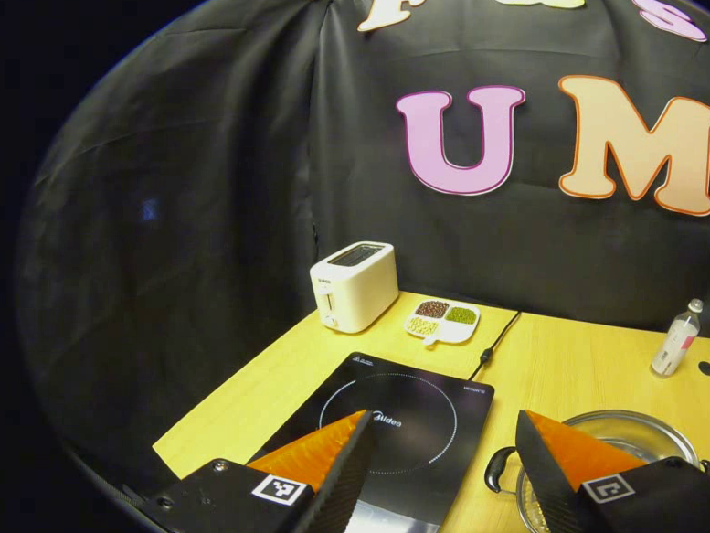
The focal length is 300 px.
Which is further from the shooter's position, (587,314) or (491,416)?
(587,314)

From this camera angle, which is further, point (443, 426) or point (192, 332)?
point (192, 332)

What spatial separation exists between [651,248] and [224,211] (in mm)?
987

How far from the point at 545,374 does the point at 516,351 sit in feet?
0.280

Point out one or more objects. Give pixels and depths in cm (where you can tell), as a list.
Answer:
- bottle [677,335]: 25.3 cm
- steel pot [652,432]: 16.5 cm
- black induction cooktop [408,414]: 34.7 cm
- cable [499,335]
- white toaster [355,285]: 56.1 cm

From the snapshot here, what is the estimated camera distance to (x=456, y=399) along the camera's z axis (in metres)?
0.357

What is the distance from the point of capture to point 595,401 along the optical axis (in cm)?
30.1

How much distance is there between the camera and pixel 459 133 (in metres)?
0.551

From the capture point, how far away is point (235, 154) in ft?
2.198

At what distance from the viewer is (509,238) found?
0.563m

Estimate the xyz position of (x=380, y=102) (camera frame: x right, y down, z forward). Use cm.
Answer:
(2.9, -47.0, 63.7)

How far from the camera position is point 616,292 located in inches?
17.71

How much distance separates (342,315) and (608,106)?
2.423ft

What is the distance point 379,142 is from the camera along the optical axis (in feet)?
2.210

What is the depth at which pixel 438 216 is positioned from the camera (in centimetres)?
64.6

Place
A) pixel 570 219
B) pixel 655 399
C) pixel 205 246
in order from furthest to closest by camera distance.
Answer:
pixel 205 246
pixel 570 219
pixel 655 399

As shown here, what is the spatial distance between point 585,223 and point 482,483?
0.574m

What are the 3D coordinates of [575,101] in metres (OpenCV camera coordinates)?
(0.392, -0.399, 0.371)
